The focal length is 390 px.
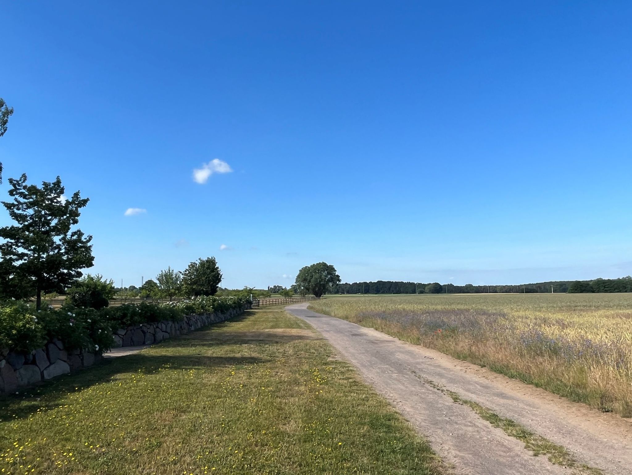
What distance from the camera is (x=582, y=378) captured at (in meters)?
7.66

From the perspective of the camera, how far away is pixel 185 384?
26.2ft

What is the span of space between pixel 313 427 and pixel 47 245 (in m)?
16.3

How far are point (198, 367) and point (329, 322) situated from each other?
18689 millimetres

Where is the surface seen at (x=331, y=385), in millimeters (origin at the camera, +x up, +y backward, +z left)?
(-3120, -8297, -322)

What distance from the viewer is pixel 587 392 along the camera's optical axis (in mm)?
7152

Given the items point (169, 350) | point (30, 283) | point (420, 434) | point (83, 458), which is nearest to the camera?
point (83, 458)

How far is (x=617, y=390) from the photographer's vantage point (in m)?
6.76

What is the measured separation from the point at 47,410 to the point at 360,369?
692cm

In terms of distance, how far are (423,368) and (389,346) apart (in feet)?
14.0

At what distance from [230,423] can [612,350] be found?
26.6 feet

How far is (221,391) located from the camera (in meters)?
7.47

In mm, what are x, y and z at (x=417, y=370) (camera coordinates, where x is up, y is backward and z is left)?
(-3522, -10430, -2687)

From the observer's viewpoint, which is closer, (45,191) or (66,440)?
(66,440)

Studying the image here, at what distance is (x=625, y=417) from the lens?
6.20 meters

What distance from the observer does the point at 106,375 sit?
8.91m

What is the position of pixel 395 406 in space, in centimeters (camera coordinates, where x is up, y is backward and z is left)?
(-297, -690, -139)

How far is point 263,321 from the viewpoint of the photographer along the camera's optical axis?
28500mm

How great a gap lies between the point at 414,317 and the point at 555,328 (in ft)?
24.0

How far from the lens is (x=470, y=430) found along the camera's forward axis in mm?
5742

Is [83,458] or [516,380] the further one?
[516,380]

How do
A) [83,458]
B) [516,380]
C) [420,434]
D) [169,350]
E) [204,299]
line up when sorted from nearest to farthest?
[83,458] → [420,434] → [516,380] → [169,350] → [204,299]

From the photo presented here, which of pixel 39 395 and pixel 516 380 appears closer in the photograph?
pixel 39 395
